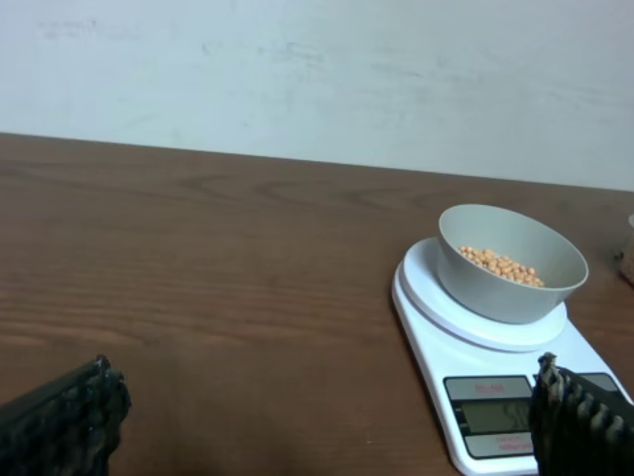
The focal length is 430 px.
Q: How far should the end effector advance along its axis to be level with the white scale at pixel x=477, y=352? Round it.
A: 18 centimeters along the approach axis.
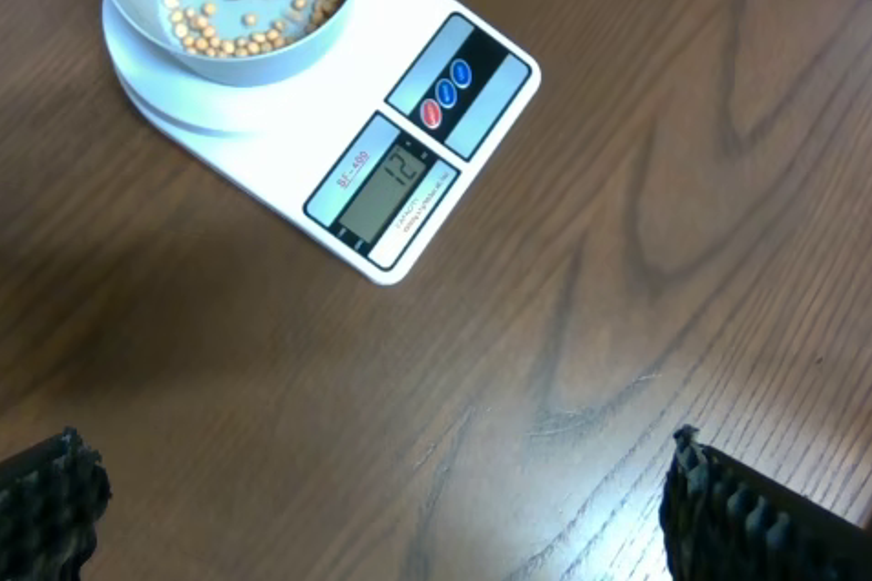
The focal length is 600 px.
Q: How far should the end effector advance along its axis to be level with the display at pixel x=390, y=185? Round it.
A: 22 centimeters along the approach axis.
